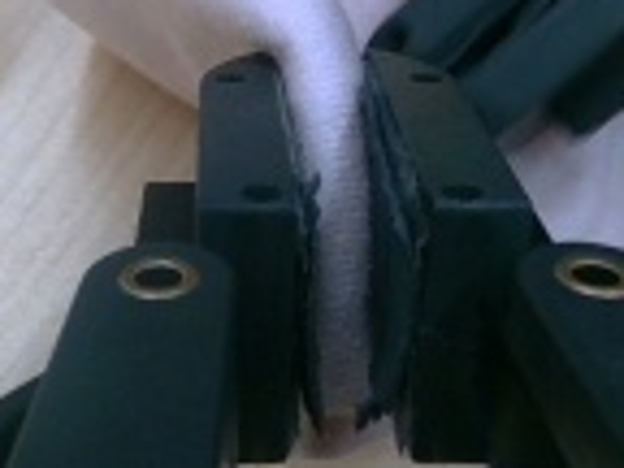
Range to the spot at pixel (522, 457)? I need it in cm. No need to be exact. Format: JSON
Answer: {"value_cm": 7}
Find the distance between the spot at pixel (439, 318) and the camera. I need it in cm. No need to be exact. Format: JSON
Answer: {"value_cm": 7}
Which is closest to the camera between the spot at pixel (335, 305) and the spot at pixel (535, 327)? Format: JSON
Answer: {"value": "spot at pixel (535, 327)"}
